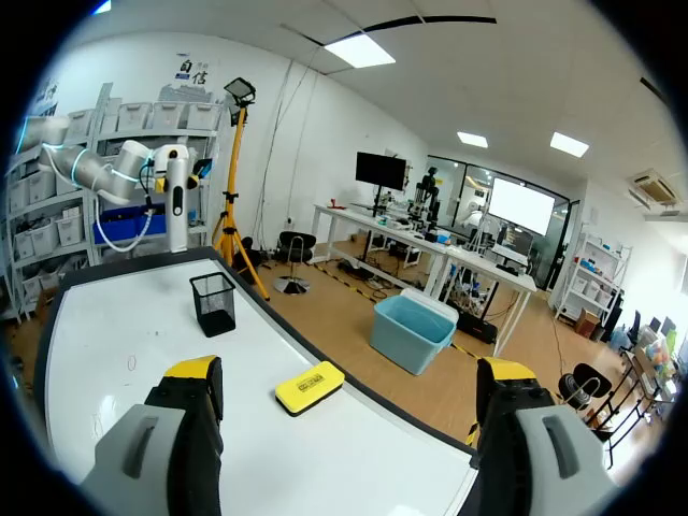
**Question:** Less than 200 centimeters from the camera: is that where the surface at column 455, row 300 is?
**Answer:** No.

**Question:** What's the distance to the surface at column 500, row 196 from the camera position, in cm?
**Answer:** Relative to the camera, the surface at column 500, row 196 sits at a depth of 163.4 centimeters.

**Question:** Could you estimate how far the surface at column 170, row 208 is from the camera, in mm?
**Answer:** Seen from the camera, the surface at column 170, row 208 lies at a depth of 321 millimeters.

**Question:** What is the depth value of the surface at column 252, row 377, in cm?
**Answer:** The surface at column 252, row 377 lies at roughly 31.3 centimeters from the camera.

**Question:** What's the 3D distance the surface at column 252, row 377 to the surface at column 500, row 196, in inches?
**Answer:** The 3D distance between the surface at column 252, row 377 and the surface at column 500, row 196 comes to 84.7 inches.

